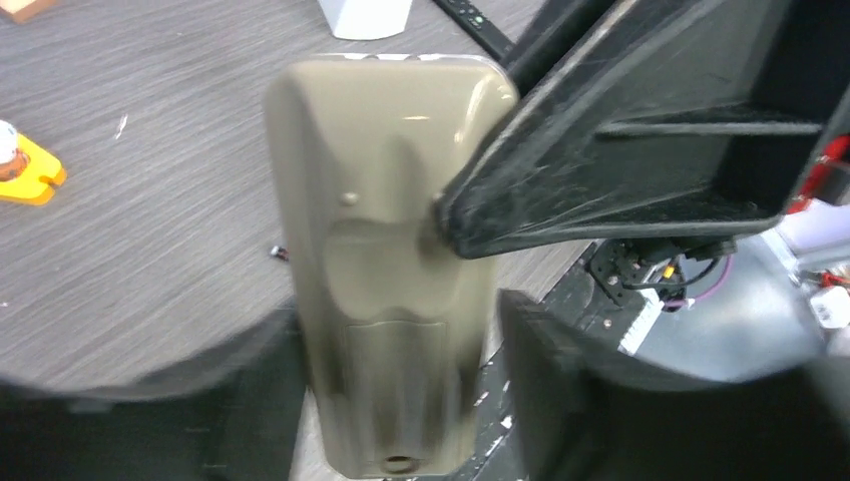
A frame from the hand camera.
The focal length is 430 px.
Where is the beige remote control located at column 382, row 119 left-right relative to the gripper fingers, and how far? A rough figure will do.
4 mm left
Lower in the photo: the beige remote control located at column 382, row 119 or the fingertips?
the fingertips
